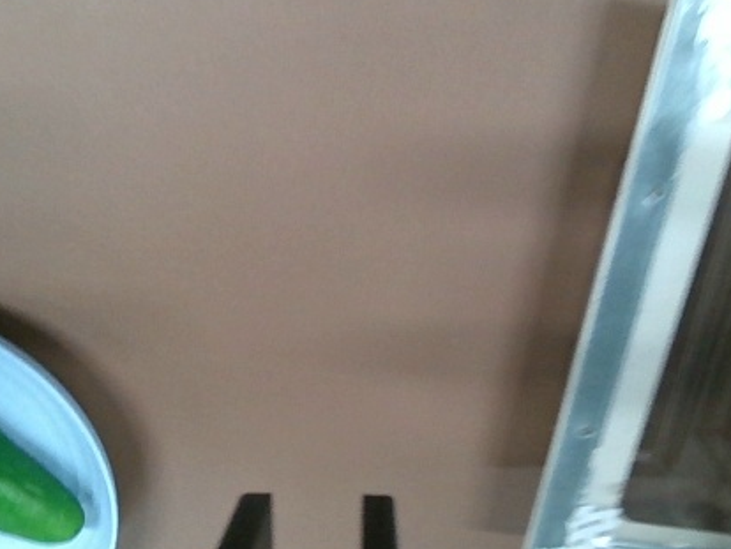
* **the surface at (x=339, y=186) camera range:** 330 mm
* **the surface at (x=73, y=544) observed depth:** 384 mm
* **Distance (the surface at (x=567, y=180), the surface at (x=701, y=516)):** 205 mm
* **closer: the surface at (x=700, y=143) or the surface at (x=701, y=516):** The surface at (x=700, y=143)
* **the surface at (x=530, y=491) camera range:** 389 mm
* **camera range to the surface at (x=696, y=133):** 287 mm
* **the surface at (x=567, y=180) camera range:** 330 mm
